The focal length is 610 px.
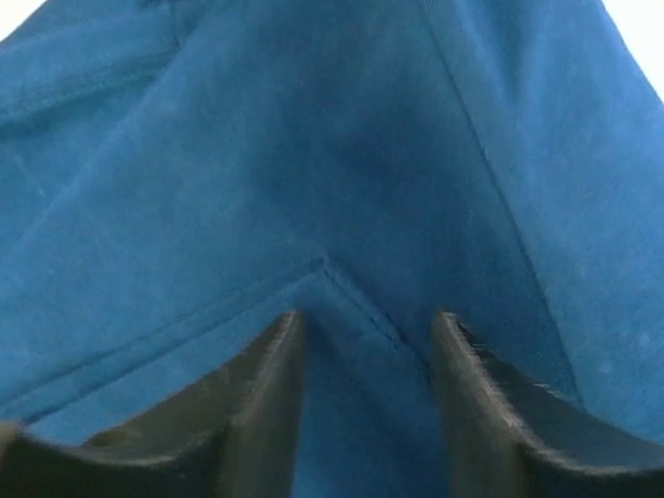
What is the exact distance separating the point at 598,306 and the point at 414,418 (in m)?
0.05

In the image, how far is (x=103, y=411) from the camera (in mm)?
168

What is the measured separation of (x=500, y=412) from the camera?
0.08 meters

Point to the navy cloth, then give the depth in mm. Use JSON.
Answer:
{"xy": [331, 106], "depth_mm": 140}

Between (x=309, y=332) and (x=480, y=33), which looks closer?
(x=480, y=33)

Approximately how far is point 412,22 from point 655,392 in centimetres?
9.3

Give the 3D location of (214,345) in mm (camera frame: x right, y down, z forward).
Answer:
(-30, 24, 155)

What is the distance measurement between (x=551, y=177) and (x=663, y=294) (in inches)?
1.29

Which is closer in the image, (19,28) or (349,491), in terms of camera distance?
(349,491)

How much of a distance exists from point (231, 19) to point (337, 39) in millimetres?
27

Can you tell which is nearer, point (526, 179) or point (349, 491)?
point (526, 179)

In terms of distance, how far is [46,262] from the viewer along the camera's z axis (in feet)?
0.54

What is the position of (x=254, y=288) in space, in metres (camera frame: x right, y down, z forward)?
(-0.019, 0.010, 0.152)

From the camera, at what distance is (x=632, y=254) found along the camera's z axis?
0.12m

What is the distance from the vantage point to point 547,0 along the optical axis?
0.12 m

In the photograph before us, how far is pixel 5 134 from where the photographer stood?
16.7 centimetres

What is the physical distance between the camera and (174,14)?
15.4 centimetres

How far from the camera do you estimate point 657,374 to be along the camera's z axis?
0.12 meters
